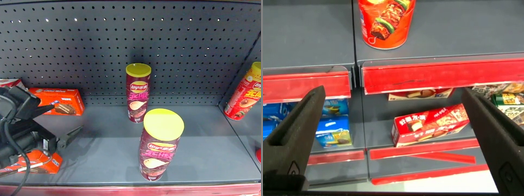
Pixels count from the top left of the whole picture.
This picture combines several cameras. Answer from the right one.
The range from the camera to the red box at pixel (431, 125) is 529 mm.
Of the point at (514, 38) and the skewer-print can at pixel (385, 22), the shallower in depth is the skewer-print can at pixel (385, 22).
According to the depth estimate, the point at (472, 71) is 269 mm from the camera.
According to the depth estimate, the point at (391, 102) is 670 mm from the camera.
